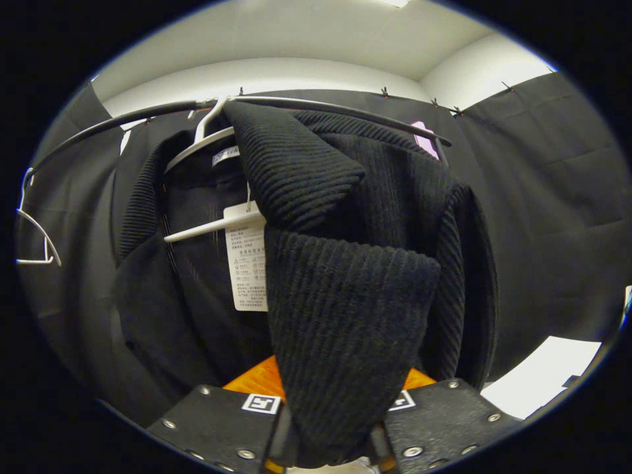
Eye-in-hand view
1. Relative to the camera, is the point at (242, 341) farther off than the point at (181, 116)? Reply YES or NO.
NO
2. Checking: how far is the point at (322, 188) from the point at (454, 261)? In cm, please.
7.2 cm
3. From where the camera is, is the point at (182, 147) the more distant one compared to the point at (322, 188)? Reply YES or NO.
YES
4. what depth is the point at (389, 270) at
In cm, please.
6.4 cm
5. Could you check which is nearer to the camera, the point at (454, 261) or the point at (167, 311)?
the point at (454, 261)
